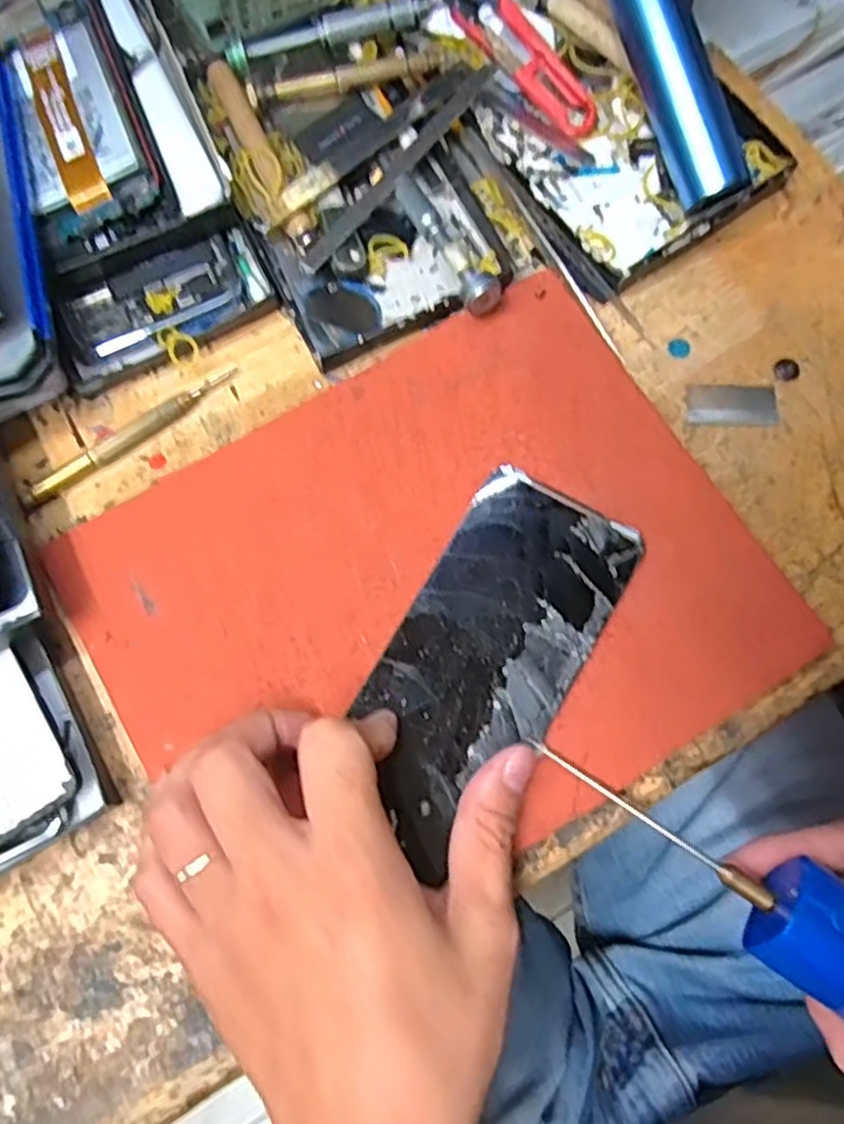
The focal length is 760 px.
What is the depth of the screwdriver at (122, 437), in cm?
33.1
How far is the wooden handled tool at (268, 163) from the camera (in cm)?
34.8
